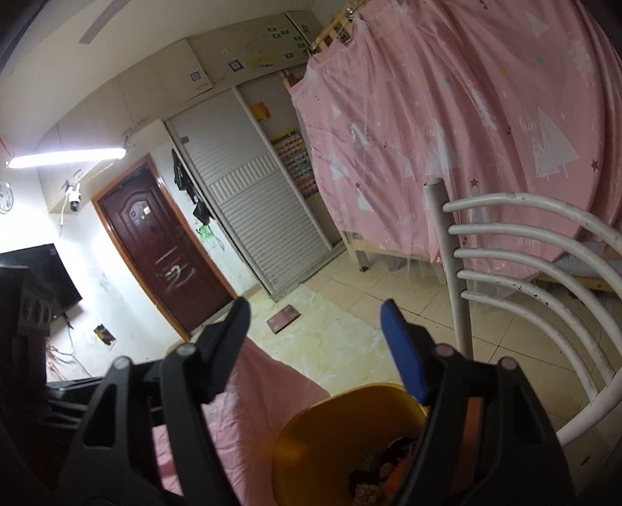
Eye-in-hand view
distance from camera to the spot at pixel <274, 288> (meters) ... 2.23
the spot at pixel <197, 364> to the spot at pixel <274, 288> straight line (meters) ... 2.22
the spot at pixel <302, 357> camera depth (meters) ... 1.37
